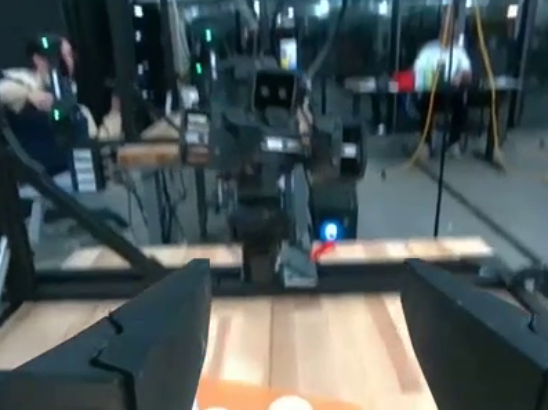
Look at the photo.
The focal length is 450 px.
Operator: Aligning with the orange basket @ 246,399. Lateral correction? Vertical correction? A rough figure will do.
Robot: To face the orange basket @ 246,399 head-on, the hand should translate 0.03 metres to the left and 0.24 metres down.
Operator: How much further along its pointing direction must the tool tip go to reach the level of the orange basket @ 246,399? A rough figure will do.
Robot: Counting only the direction the gripper points, the orange basket @ 246,399 is ahead of the jaw tips by 0.21 metres.
